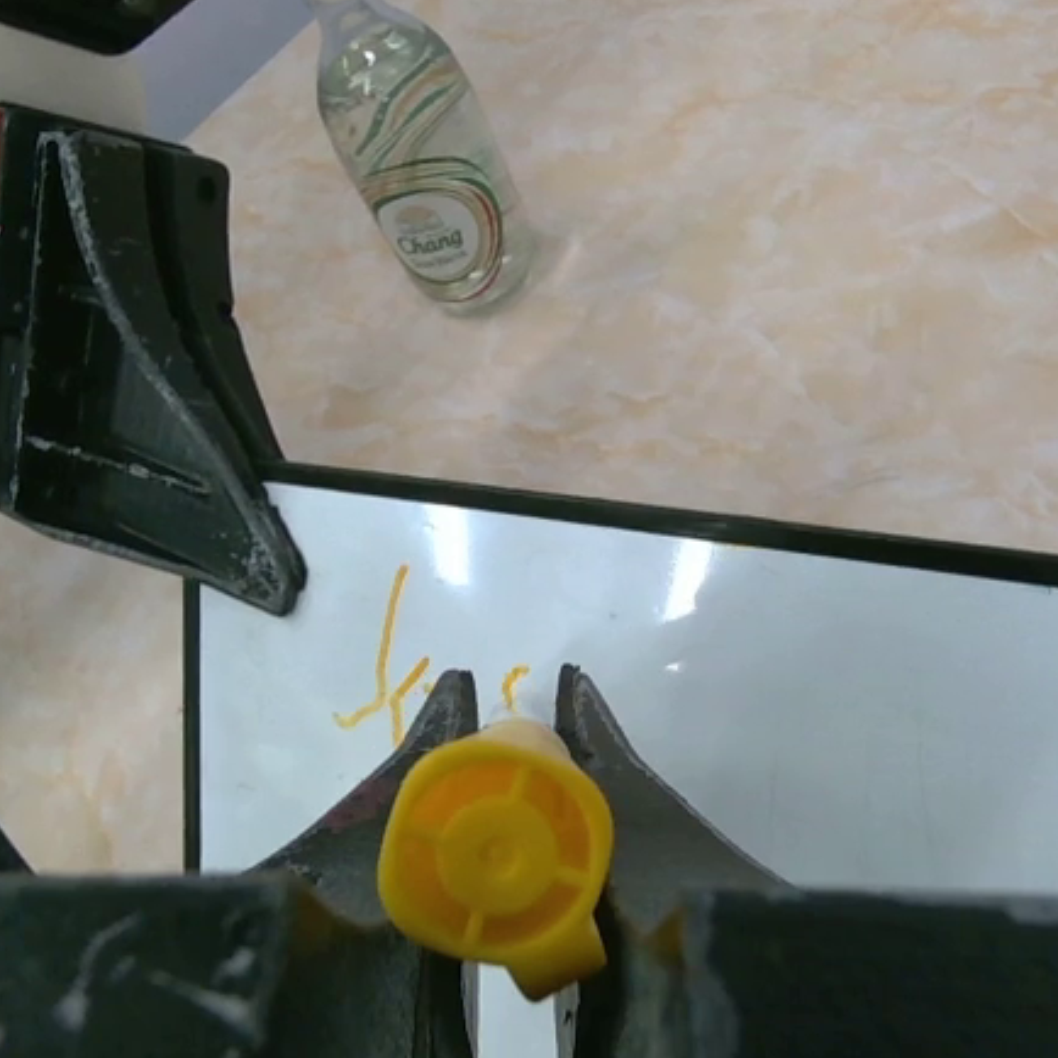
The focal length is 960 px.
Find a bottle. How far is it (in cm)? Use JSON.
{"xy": [401, 115], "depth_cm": 39.0}
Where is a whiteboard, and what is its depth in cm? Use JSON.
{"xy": [878, 725], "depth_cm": 18.0}
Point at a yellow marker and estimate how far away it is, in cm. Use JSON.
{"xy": [493, 861], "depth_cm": 7.9}
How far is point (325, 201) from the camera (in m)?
0.577
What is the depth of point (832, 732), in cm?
18.4
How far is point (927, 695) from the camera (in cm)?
17.5
